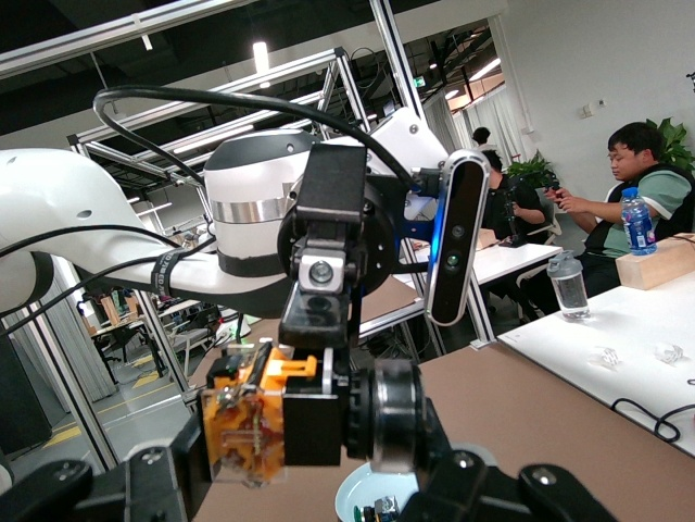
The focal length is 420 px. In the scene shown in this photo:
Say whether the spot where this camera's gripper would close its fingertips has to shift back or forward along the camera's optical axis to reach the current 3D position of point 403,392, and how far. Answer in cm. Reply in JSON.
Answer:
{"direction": "back", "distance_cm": 3.3}

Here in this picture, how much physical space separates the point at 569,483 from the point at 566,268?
125.5 centimetres

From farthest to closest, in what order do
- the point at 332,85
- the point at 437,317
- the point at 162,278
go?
the point at 332,85
the point at 162,278
the point at 437,317

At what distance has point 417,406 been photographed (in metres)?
0.130

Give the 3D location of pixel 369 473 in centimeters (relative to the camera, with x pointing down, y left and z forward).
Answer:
(43.9, -4.1, 87.3)

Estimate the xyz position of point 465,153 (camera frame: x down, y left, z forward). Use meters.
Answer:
(-0.054, -0.057, 0.209)

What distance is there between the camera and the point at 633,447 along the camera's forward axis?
72.2 cm

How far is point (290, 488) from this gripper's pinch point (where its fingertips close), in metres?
0.892

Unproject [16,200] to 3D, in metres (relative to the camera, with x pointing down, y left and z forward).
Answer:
(-0.053, 0.282, 0.352)

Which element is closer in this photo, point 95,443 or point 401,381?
point 401,381

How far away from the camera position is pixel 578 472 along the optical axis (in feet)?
2.326

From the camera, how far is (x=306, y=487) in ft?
2.998

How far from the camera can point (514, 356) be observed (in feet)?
3.822

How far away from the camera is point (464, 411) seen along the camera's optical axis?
0.991 metres

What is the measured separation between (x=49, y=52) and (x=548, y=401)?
5.114 ft

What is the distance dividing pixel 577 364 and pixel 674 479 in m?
0.392

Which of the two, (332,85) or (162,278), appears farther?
(332,85)

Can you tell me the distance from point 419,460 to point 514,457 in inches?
30.95

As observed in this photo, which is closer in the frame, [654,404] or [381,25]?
[654,404]

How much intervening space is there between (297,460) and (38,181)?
0.370 meters

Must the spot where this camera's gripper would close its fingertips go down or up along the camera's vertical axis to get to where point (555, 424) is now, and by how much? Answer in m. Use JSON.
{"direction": "down", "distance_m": 0.266}

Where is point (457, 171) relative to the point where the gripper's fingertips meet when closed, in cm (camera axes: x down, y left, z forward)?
(-10.6, -6.5, 4.6)

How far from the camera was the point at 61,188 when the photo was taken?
36.6 cm

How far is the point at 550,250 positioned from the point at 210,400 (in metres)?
2.229

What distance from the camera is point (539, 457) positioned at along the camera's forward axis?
77.1 centimetres

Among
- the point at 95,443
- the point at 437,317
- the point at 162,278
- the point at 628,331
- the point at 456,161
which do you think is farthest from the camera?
the point at 95,443

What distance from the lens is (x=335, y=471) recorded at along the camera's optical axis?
0.940 m
